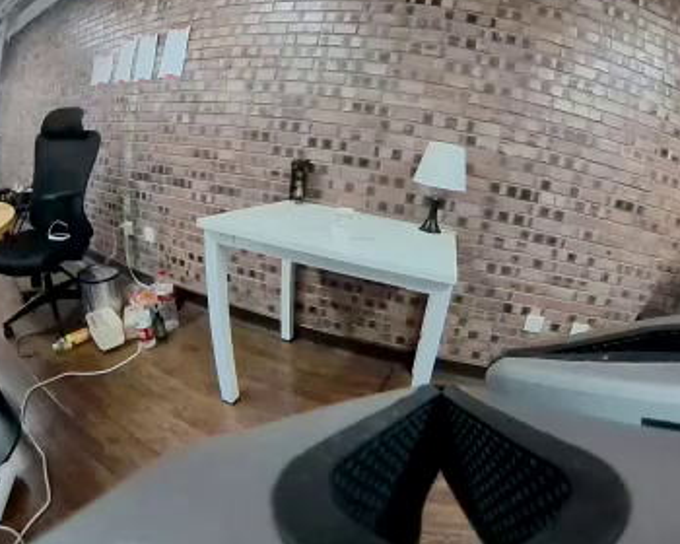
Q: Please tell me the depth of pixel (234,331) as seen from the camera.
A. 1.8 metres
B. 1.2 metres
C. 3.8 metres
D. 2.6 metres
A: A.
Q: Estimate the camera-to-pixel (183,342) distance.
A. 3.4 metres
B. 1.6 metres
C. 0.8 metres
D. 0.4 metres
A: B.
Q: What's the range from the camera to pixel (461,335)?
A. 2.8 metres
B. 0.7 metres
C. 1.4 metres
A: C.
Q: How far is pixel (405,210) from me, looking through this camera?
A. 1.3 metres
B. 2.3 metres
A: A.
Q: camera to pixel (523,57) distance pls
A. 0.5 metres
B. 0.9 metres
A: B.
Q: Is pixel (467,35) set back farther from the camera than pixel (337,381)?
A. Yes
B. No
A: B.
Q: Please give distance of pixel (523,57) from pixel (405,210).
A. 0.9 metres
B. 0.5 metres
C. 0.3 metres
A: A.
